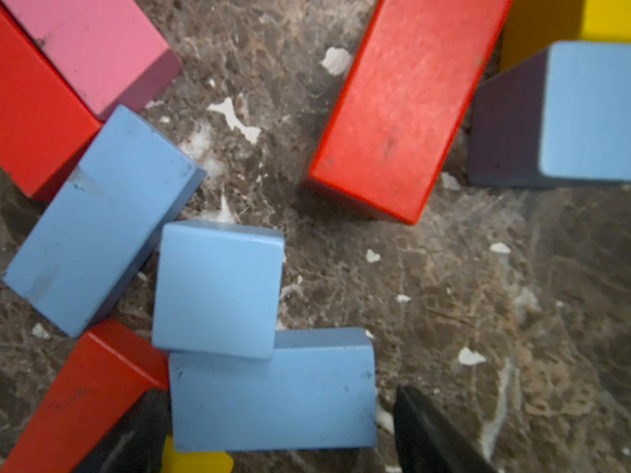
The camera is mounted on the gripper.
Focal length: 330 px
Work out where to send the fingers, relative to themselves, to reach the blue bar at pixel column 271, row 417. Give it in centimetres.
0.1 cm left / 0.5 cm down / 0.2 cm back

